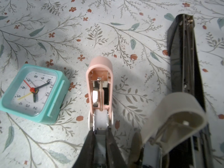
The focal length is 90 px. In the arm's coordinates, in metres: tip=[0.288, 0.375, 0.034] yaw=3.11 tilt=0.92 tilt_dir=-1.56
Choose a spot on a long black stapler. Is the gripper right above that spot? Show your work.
Long black stapler: pixel (184, 58)
Spot straight below the gripper: (99, 135)
Offset right in the image ≈ 0.110 m
Offset up in the image ≈ 0.082 m
Image right, in the arm's axes = (cos(yaw), sin(yaw)) = (cos(3.11), sin(3.11)) = (-1.000, 0.032)
Image up, in the arm's axes = (-sin(yaw), cos(yaw)) = (-0.032, -1.000)
Move = offset right × image right + offset up × image up = 0.110 × (-1.000, 0.032) + 0.082 × (-0.032, -1.000) = (-0.113, -0.078) m
Goal = tip + move = (0.288, 0.375) + (-0.113, -0.078) = (0.175, 0.297) m
Distance to move = √((-0.113)² + (-0.078)²) = 0.137 m
Lined up (within 0.02 m)? 0.137 ≥ 0.02, so no
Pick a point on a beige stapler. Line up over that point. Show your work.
Beige stapler: pixel (175, 116)
Spot straight below the gripper: (99, 135)
Offset right in the image ≈ 0.053 m
Offset up in the image ≈ 0.012 m
Image right, in the arm's axes = (cos(yaw), sin(yaw)) = (cos(3.11), sin(3.11)) = (-1.000, 0.032)
Image up, in the arm's axes = (-sin(yaw), cos(yaw)) = (-0.032, -1.000)
Move = offset right × image right + offset up × image up = 0.053 × (-1.000, 0.032) + 0.012 × (-0.032, -1.000) = (-0.053, -0.010) m
Goal = tip + move = (0.288, 0.375) + (-0.053, -0.010) = (0.235, 0.365) m
Distance to move = √((-0.053)² + (-0.010)²) = 0.054 m
Lined up to begin with (within 0.02 m)? 0.054 ≥ 0.02, so no
